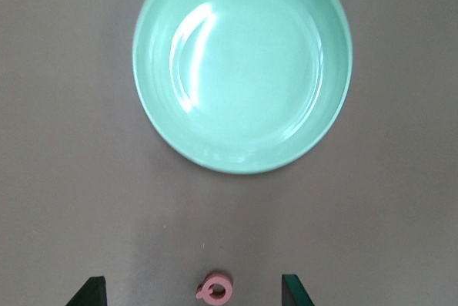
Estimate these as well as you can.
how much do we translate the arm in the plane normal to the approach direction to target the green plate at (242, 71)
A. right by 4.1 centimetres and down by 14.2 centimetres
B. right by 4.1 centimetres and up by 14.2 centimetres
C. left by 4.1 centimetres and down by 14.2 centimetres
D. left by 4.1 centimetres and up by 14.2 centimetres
B
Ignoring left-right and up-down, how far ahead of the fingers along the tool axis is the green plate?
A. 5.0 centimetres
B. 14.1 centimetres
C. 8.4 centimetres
B
